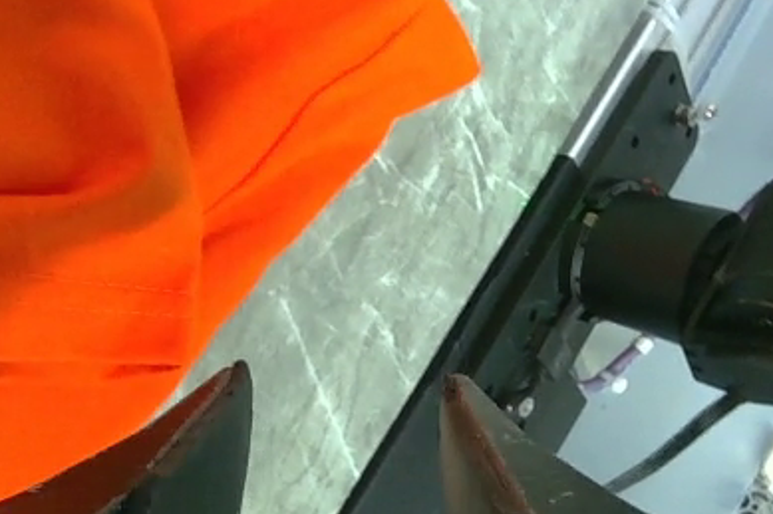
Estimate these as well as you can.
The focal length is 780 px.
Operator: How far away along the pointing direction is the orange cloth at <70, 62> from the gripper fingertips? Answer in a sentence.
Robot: Ignoring sideways offset, the orange cloth at <70, 62> is ahead of the fingertips along the gripper's pointing direction by 2.1 in.
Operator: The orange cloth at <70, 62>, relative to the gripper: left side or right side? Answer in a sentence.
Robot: With the gripper as reference, the orange cloth at <70, 62> sits to the left.
